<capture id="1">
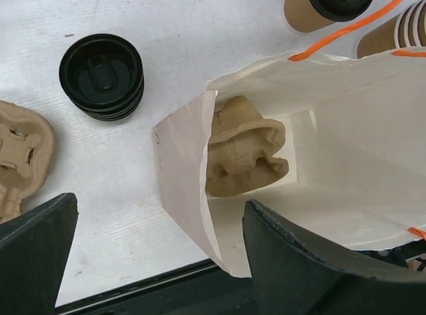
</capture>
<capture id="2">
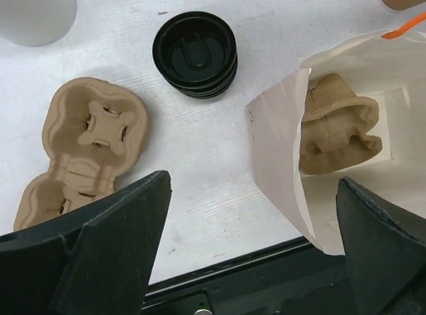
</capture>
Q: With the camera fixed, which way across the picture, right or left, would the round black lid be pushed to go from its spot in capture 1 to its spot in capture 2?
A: right
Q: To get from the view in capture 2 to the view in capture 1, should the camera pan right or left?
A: right
